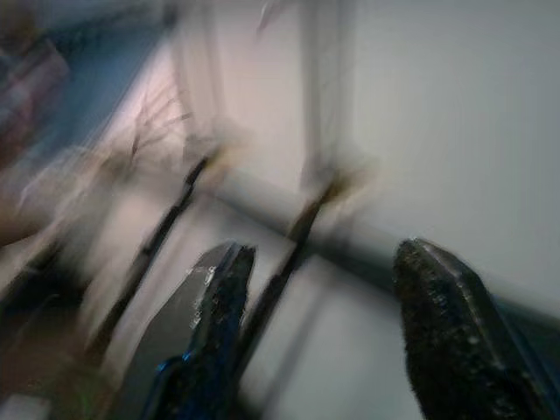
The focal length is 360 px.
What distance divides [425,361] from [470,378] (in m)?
0.017

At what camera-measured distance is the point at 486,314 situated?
0.233 feet

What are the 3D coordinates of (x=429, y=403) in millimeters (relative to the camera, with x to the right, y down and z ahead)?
(33, 44, 82)

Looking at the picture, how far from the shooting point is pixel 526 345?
6.9 cm

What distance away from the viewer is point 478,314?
71 mm

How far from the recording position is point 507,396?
0.061 meters

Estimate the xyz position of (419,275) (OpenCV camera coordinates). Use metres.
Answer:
(0.035, 0.017, 0.093)

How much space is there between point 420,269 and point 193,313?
0.057 metres

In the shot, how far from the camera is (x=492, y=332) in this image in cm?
6.8

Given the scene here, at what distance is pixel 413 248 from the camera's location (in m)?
0.103

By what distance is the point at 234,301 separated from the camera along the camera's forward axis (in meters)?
0.090

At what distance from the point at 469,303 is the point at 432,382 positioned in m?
0.022

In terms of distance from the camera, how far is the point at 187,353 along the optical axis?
67 mm

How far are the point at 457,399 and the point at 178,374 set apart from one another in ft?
0.177

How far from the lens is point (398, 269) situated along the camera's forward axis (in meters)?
0.114

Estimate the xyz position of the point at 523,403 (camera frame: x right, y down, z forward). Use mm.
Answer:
(40, 33, 60)

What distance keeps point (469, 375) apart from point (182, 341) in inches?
2.15

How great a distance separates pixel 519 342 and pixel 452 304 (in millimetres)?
13
